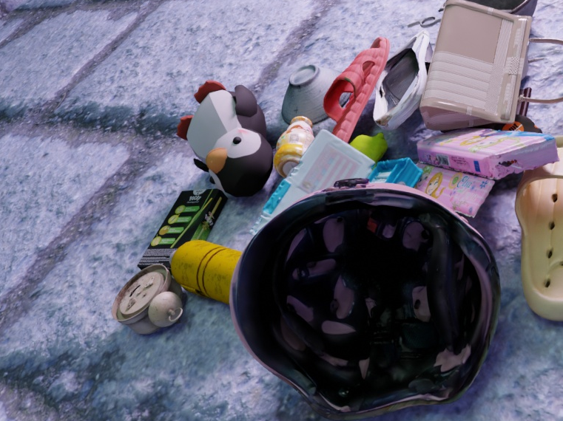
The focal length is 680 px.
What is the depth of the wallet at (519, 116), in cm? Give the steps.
Edges: (473, 126), (541, 131)
Real span across the line of sight ≈ 9.6 cm
Span in pixels = √((541 − 473)² + (131 − 126)²) = 68 px
Depth = focal length × real span / span in pixels = 680 × 9.6 / 68 = 96.0 cm
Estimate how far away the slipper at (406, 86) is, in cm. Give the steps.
Edges: (422, 29), (390, 129)
Real span across the line of sight ≈ 15.7 cm
Span in pixels = √((422 − 390)² + (129 − 29)²) = 105 px
Depth = focal length × real span / span in pixels = 680 × 15.7 / 105 = 101.7 cm
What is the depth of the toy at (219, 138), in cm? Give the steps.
Edges: (237, 85), (236, 197)
Real span across the line of sight ≈ 17.6 cm
Span in pixels = √((237 − 236)² + (197 − 85)²) = 112 px
Depth = focal length × real span / span in pixels = 680 × 17.6 / 112 = 106.9 cm
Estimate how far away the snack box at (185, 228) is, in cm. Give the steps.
Edges: (216, 188), (167, 267)
Real span across the line of sight ≈ 14.2 cm
Span in pixels = √((216 − 167)² + (267 − 188)²) = 93 px
Depth = focal length × real span / span in pixels = 680 × 14.2 / 93 = 103.8 cm
